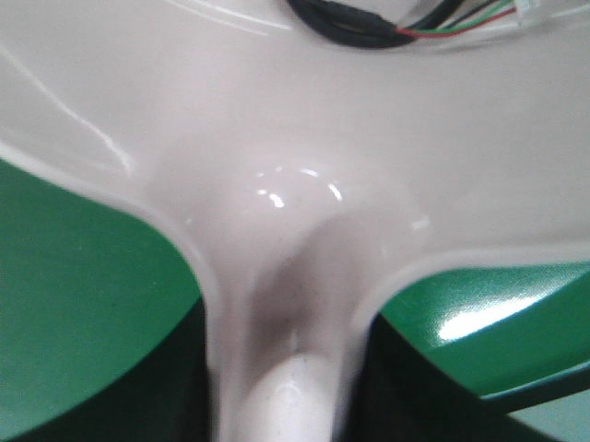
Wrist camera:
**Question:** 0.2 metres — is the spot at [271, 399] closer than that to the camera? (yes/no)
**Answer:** Yes.

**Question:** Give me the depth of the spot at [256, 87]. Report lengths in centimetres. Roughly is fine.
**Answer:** Depth: 13 centimetres.

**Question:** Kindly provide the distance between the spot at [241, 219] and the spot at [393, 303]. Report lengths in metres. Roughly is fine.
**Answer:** ~0.10 metres

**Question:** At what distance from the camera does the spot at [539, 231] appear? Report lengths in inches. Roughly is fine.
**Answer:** About 5 inches from the camera.

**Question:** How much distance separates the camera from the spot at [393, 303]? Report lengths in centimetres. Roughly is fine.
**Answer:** Roughly 19 centimetres.

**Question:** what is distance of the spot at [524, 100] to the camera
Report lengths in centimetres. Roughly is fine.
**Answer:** About 12 centimetres.

